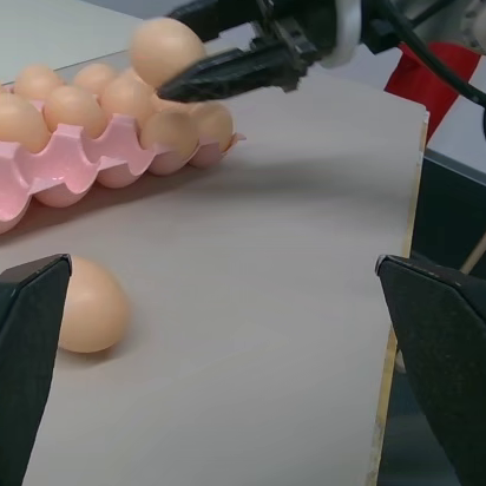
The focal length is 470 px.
Q1. Give your best guess for how wide the held egg is. Give it in cm.
A1. 4 cm.

